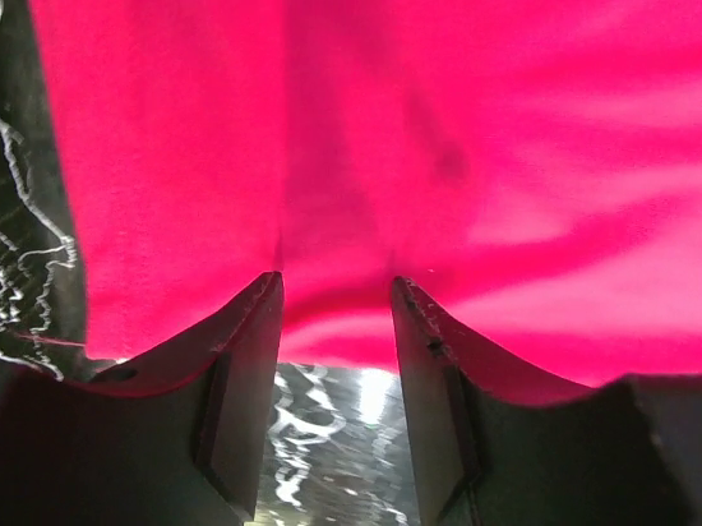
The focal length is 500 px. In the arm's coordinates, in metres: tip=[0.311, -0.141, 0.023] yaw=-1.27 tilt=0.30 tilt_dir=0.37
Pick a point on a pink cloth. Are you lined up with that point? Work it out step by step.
Pink cloth: pixel (489, 107)
Spot straight below the gripper: (337, 272)
Offset right in the image: about 0.038 m
Offset up in the image: about 0.054 m
Image right, in the arm's axes = (cos(yaw), sin(yaw)) = (cos(-1.27), sin(-1.27)) = (0.296, -0.955)
Image up, in the arm's axes = (-sin(yaw), cos(yaw)) = (0.955, 0.296)
Move = offset right * image right + offset up * image up = 0.038 * (0.296, -0.955) + 0.054 * (0.955, 0.296) = (0.063, -0.020) m
New position = tip + move = (0.311, -0.141) + (0.063, -0.020) = (0.374, -0.161) m
Distance to move = sqrt(0.063^2 + (-0.020)^2) = 0.066 m
Lined up (within 0.02 m)? 0.066 >= 0.02, so no
